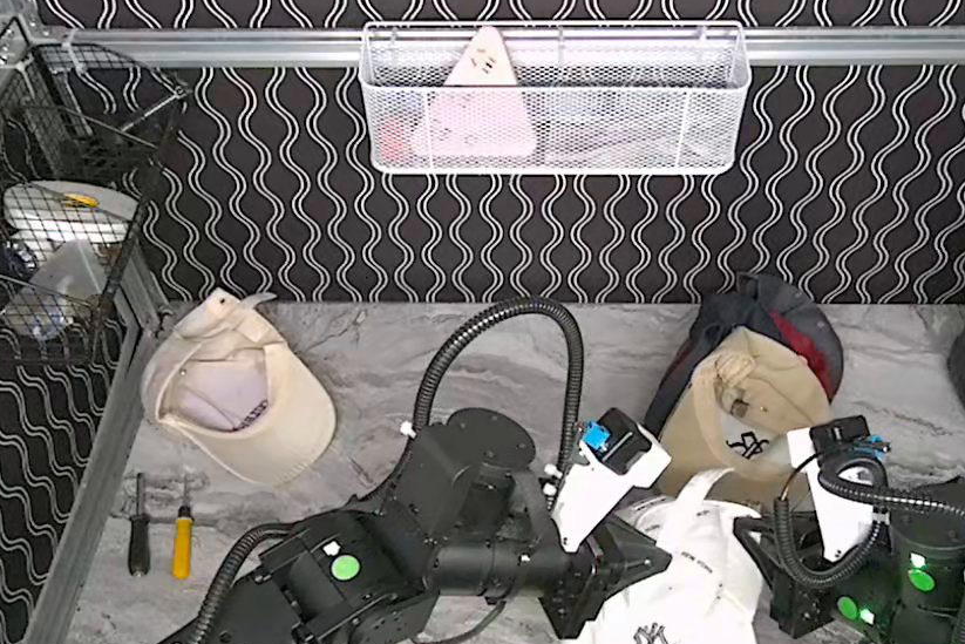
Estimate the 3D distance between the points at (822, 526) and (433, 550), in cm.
26.6
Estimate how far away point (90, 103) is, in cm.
100.6
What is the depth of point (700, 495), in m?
0.65
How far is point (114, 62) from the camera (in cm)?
94.3
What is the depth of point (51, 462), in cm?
102.8
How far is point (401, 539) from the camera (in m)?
0.52
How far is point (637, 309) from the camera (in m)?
1.26
